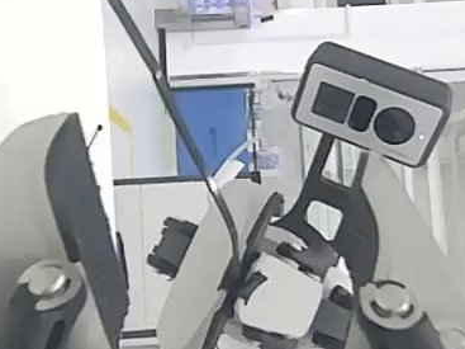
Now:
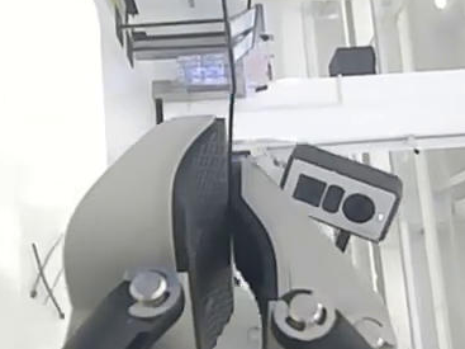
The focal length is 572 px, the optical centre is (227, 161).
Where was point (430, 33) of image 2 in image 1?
out of view
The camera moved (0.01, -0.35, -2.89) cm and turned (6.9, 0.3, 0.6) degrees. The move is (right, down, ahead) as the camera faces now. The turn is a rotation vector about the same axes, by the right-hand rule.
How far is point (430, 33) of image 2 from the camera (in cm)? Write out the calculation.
In image 1: out of view, so can't triangulate
Depth by eye ≈ 503.2 cm
